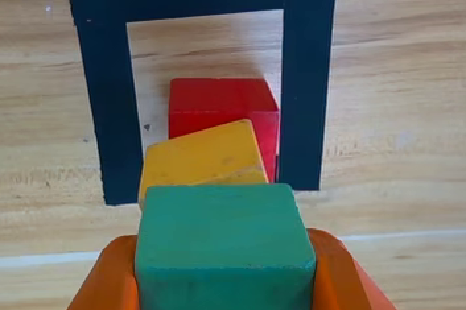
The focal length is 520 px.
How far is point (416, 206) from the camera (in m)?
0.252
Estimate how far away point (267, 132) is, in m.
0.187
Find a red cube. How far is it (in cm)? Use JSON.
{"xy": [202, 103], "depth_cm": 19.1}
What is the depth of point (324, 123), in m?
0.229
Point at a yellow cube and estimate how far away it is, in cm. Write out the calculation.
Pixel: (222, 153)
Opposite edges: (143, 171), (260, 150)
Span in the image = √((260 − 143)² + (171 − 150)²) = 119 px
Real span ≈ 3.8 cm
Depth = focal length × real span / span in the image = 520 × 3.8 / 119 = 16.6 cm
